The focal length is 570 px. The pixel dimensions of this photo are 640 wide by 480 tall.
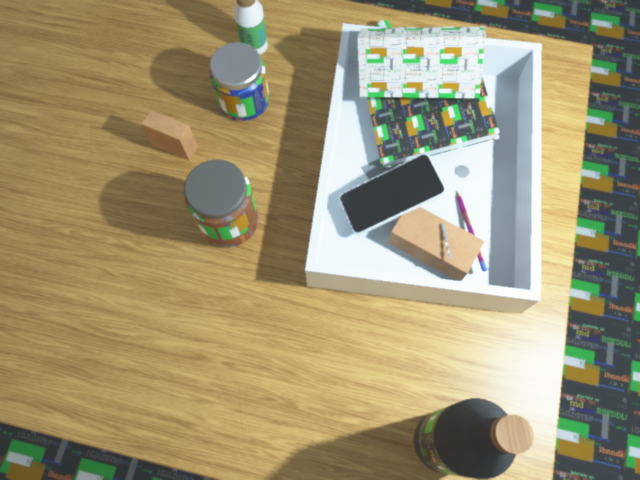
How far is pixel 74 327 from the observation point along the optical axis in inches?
31.34

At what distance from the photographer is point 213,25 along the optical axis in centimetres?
97.5

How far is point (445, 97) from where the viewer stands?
0.826 m

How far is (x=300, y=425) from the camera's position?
74.7 centimetres

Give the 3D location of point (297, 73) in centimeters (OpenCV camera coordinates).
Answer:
(-3.7, -27.3, 93.9)

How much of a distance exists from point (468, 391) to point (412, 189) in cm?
28.2

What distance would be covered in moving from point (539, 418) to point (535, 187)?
306mm

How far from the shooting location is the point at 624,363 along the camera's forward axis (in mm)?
1541

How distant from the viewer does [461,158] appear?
0.878 metres

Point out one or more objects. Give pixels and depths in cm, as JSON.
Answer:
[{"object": "box", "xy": [421, 62], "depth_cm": 80.0}, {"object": "book", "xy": [429, 125], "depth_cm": 84.7}]

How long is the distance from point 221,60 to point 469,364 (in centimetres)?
55.3

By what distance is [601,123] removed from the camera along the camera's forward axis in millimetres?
1801

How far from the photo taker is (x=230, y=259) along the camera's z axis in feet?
2.717

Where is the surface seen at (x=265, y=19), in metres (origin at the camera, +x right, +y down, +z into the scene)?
(-0.093, -0.376, 0.979)

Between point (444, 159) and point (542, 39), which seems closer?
point (444, 159)

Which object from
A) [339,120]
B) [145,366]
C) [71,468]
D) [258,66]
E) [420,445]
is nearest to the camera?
[420,445]

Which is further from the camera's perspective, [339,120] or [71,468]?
[71,468]

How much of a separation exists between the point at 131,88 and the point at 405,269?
529 millimetres
